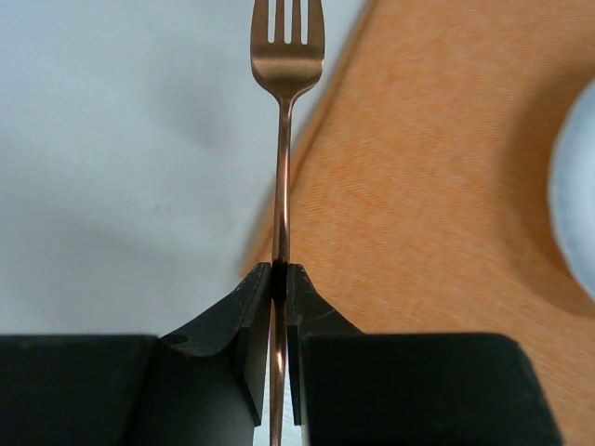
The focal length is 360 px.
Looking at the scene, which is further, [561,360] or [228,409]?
[561,360]

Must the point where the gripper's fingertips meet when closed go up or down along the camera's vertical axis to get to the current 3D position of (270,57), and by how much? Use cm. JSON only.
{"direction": "up", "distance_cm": 8.1}

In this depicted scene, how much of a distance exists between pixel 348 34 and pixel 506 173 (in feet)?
0.471

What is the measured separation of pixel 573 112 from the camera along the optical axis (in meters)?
0.223

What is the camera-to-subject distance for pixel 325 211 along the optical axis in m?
0.230

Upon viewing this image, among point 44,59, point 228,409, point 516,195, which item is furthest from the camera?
point 516,195

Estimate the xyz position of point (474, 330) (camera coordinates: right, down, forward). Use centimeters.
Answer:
(12.2, 7.1, 25.2)

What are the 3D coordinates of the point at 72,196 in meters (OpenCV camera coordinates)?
(-0.143, -0.020, 0.227)

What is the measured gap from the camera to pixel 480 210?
0.820ft

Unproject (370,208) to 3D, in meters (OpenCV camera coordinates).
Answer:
(0.046, -0.013, 0.238)

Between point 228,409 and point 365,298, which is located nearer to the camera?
point 228,409

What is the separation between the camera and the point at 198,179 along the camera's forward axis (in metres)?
0.234

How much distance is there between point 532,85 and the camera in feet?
0.819

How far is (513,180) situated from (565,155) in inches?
1.35

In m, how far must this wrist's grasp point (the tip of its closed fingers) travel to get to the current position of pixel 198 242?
0.105

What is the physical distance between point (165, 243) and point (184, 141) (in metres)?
0.067

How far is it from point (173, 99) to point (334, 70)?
4.14 inches

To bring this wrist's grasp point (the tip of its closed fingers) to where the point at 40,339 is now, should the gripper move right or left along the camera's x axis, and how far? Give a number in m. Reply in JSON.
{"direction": "left", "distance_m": 0.018}

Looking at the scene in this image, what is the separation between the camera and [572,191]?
0.230 meters

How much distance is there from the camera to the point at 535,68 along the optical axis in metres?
0.249

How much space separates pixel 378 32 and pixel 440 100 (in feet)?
0.197

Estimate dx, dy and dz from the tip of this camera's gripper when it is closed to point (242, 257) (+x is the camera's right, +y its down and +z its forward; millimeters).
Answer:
(-32, 3, 90)

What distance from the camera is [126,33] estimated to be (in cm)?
22.6

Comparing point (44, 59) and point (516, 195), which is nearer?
point (44, 59)

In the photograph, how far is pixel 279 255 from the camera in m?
0.142

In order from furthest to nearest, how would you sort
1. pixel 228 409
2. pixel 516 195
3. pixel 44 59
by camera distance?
pixel 516 195 > pixel 44 59 > pixel 228 409

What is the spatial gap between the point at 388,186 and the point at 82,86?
20.4 cm
